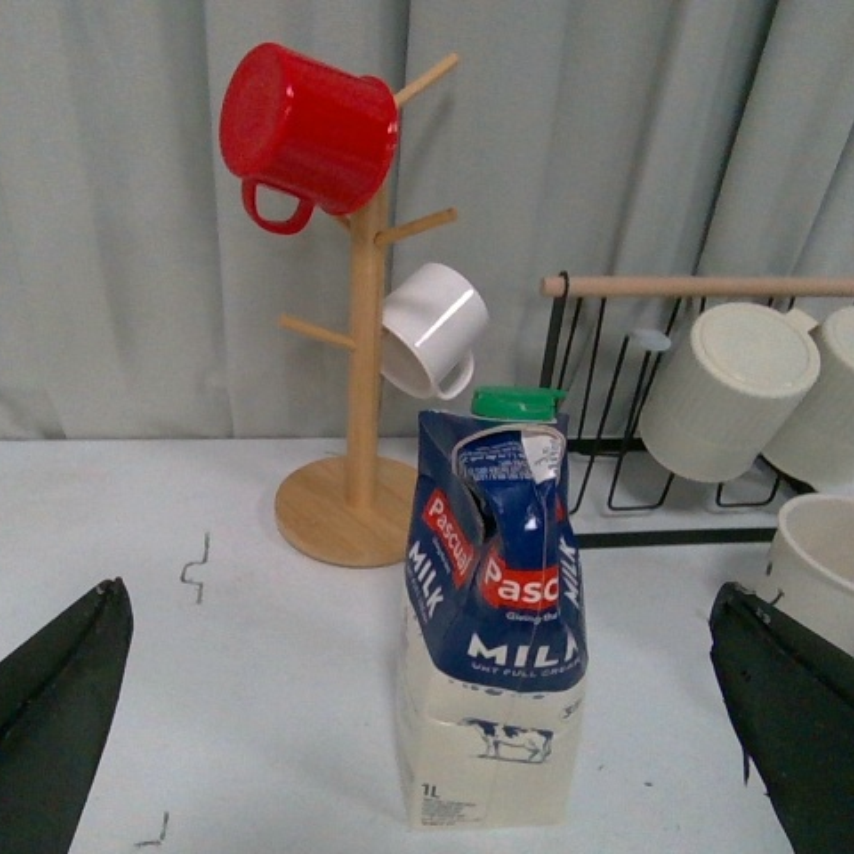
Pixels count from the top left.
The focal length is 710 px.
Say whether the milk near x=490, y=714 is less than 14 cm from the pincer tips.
no
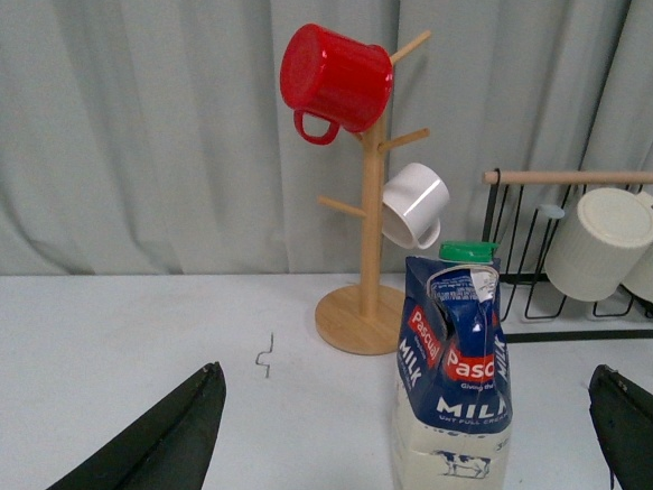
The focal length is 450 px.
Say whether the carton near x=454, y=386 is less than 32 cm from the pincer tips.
yes
